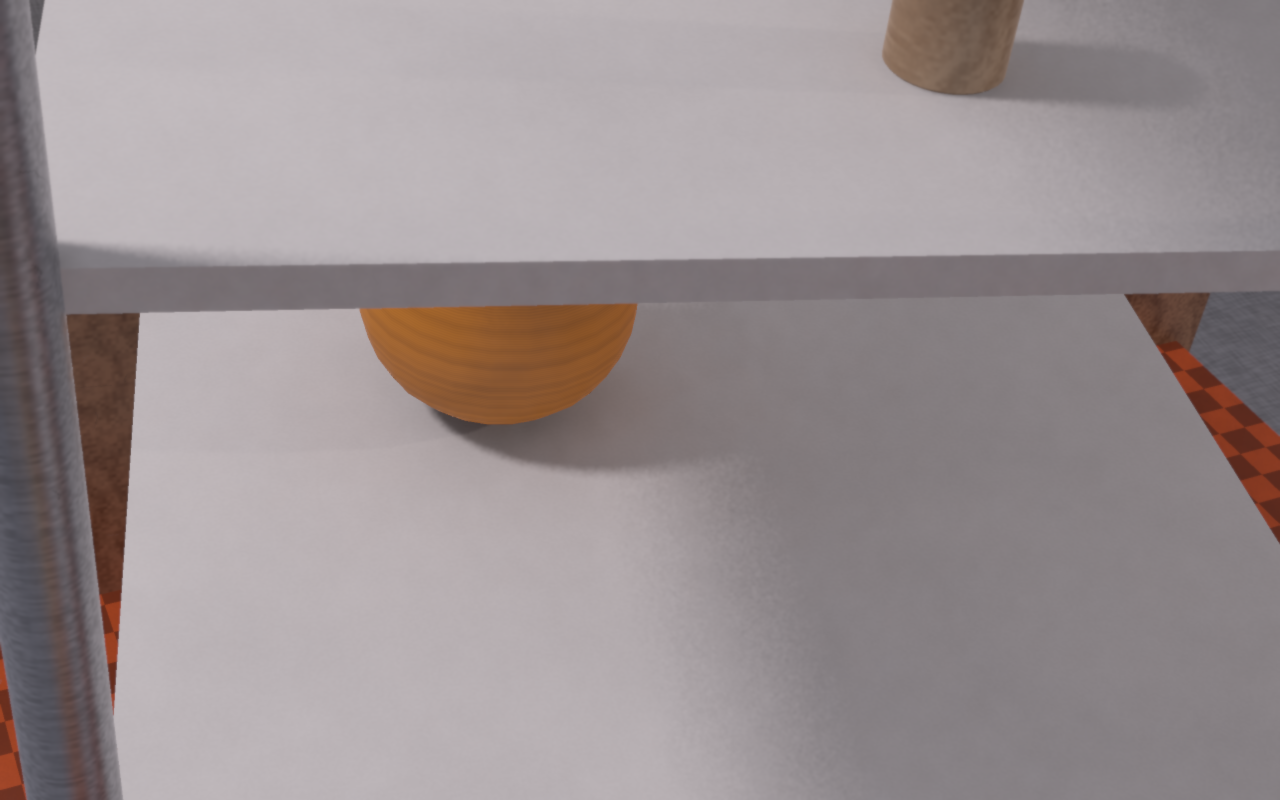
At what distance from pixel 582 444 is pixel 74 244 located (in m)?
0.20

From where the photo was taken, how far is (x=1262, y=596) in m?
0.39

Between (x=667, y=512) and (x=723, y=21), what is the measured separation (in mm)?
140

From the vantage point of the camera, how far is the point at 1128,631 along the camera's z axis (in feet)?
1.24

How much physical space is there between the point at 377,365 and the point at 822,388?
0.10 metres

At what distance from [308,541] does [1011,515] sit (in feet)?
0.49

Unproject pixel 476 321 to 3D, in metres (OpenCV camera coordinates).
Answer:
(-0.033, -0.016, 0.372)

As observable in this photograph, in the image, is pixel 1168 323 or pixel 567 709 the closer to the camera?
pixel 567 709

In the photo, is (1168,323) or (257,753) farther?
(1168,323)

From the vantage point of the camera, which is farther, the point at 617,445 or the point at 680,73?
the point at 617,445

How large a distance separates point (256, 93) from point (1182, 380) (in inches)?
29.22

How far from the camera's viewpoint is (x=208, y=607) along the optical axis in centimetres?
35.7

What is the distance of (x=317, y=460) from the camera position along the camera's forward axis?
39.3 centimetres

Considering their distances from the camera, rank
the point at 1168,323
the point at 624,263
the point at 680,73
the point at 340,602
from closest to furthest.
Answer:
the point at 624,263 → the point at 680,73 → the point at 340,602 → the point at 1168,323

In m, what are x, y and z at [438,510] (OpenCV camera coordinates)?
(-0.042, 0.023, 0.385)

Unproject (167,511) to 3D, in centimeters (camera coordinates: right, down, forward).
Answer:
(-9.7, 2.3, 37.7)

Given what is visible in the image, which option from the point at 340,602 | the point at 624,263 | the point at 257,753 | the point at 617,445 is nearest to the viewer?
the point at 624,263

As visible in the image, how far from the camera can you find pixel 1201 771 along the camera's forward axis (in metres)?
0.35

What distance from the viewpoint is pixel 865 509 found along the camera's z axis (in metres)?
0.40

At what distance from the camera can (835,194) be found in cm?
24.3

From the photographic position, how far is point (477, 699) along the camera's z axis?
1.134 feet

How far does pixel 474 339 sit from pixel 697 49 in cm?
11.8

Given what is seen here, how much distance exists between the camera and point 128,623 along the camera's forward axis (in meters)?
0.35
